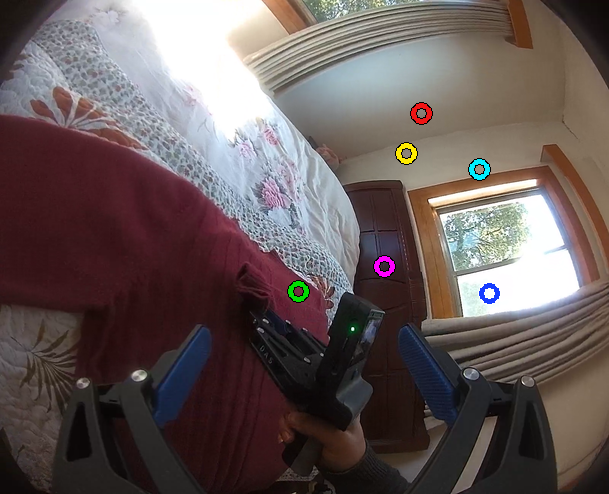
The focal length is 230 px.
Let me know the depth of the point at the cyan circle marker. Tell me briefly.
Roughly 1.36 meters from the viewpoint.

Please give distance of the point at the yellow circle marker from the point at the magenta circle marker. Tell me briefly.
Somewhere around 1.15 meters.

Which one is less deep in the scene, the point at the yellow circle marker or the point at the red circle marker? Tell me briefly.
the point at the red circle marker

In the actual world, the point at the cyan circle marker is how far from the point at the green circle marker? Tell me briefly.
Looks like 1.82 meters.

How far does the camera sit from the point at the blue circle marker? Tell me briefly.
1.12 meters, roughly.

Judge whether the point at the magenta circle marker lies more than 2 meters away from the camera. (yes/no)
No.

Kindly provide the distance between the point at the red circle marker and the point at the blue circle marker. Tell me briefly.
About 1.52 meters, straight-line.

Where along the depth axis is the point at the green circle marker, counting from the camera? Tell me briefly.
0.45 meters or so.

